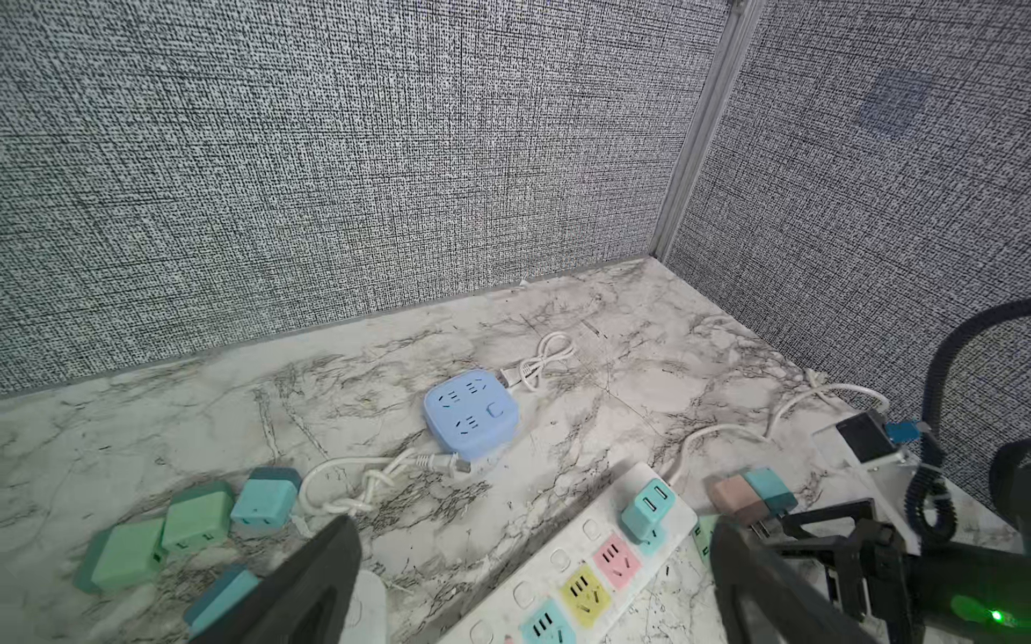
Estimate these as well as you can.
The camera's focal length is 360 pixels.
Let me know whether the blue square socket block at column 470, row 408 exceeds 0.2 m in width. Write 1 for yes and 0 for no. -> 0
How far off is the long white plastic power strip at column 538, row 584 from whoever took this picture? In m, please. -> about 0.301 m
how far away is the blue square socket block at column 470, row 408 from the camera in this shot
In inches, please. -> about 16.5 in
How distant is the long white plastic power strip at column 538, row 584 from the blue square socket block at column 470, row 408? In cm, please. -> about 18.0 cm
